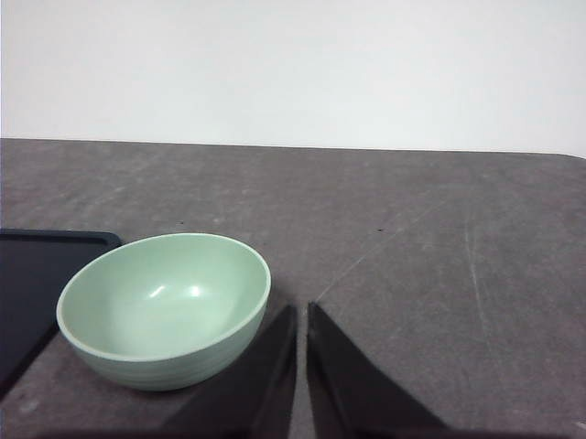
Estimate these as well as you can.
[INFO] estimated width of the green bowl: 4.9 inches
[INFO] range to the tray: 14.7 inches
